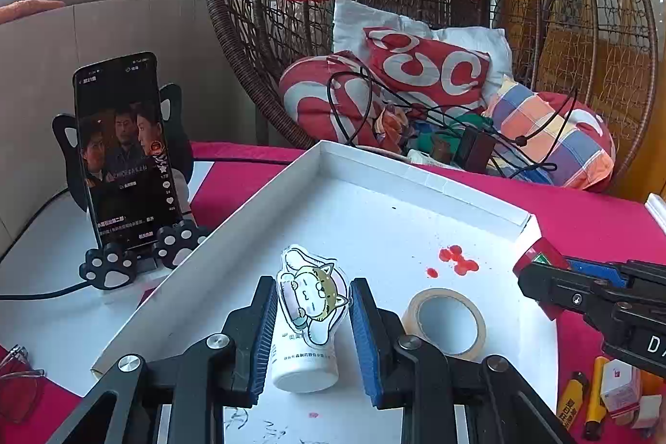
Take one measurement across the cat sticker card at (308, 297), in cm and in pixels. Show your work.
Actual span ≈ 3.3 cm
Edges: (295, 331), (324, 258)
Span in pixels = √((324 - 295)² + (331 - 258)²) = 79 px
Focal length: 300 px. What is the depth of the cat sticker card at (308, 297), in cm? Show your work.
Depth = focal length × actual span / span in pixels = 300 × 3.3 / 79 = 12.5 cm
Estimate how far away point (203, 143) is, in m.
0.38
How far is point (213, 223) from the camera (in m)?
0.27
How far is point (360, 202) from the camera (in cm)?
30.6
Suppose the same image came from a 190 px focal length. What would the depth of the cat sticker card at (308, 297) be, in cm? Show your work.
Depth = focal length × actual span / span in pixels = 190 × 3.3 / 79 = 7.9 cm
